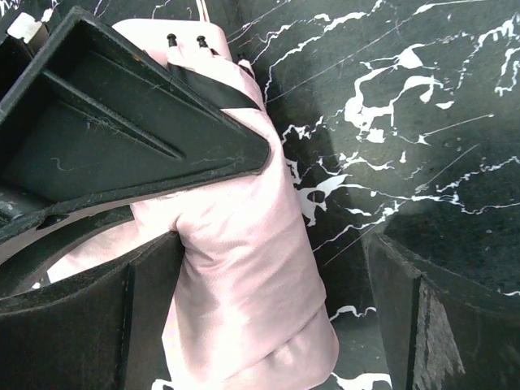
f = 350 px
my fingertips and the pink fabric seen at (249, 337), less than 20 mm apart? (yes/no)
No
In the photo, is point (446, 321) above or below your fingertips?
Below
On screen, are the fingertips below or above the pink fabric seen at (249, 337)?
Above
